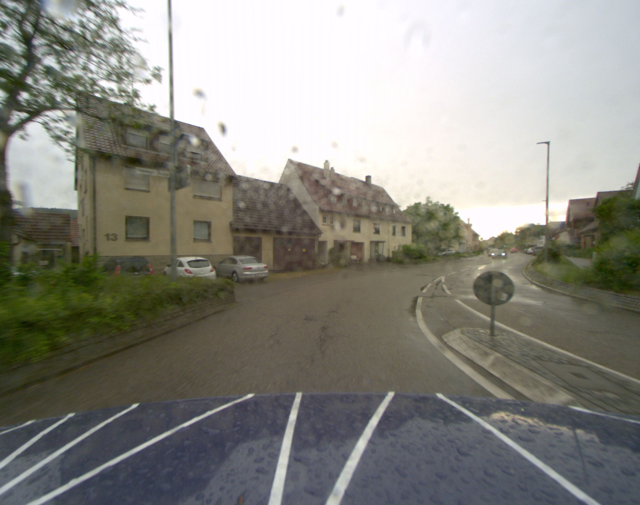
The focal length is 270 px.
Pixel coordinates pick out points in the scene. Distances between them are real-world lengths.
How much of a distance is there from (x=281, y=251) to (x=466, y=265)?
71.8ft

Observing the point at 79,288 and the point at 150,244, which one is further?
the point at 150,244

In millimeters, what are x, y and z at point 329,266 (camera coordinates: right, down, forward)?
(847, 1320, 25748)

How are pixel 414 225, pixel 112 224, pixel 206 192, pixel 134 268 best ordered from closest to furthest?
pixel 134 268
pixel 112 224
pixel 206 192
pixel 414 225

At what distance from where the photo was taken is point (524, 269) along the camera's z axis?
2520 cm

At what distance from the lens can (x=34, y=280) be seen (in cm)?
574

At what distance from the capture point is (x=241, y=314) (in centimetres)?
703

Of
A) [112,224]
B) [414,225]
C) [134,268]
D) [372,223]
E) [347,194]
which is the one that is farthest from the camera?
[414,225]

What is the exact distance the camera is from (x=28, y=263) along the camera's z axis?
47.6 feet

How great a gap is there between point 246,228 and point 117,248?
7.97 m

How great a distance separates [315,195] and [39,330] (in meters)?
25.4

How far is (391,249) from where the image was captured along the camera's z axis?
34.4m

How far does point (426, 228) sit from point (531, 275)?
25.4 m

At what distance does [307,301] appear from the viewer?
9212 mm

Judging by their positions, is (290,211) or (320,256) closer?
(290,211)

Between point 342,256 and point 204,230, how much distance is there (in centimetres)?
1452

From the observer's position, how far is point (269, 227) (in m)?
21.0

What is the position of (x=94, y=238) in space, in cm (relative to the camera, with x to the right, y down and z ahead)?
(-1171, -75, 1331)

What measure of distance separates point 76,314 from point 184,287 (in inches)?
111

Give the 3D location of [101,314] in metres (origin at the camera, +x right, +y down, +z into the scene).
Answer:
(-3.63, 1.03, 4.25)

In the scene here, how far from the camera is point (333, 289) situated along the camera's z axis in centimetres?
1230

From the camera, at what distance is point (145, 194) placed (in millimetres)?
15059

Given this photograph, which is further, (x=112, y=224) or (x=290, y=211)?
(x=290, y=211)
